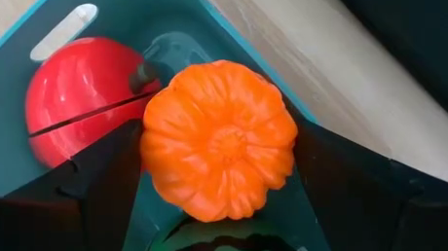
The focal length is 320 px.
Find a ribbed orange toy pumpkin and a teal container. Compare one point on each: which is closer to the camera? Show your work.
Ribbed orange toy pumpkin: at (217, 140), depth ~ 9.8 cm
Teal container: at (157, 15), depth ~ 14.8 cm
Depths: 9.8 < 14.8
Closer: ribbed orange toy pumpkin
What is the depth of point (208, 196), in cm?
9.6
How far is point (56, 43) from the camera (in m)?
0.178
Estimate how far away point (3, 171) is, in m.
0.121
